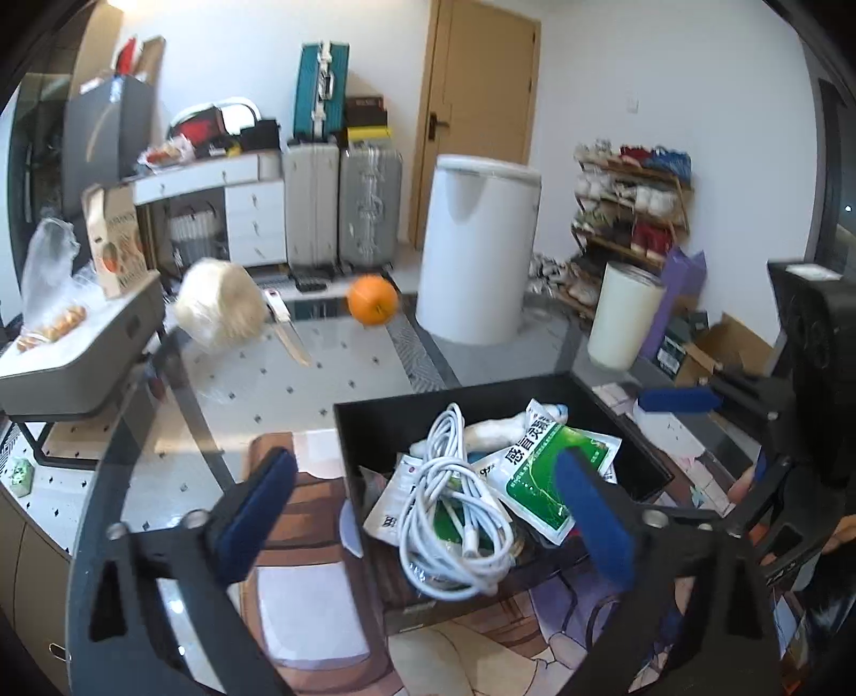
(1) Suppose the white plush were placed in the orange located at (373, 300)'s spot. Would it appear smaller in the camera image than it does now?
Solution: Yes
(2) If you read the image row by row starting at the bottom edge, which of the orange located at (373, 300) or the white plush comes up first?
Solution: The white plush
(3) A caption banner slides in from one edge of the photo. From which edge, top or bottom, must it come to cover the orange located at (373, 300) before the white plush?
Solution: Top
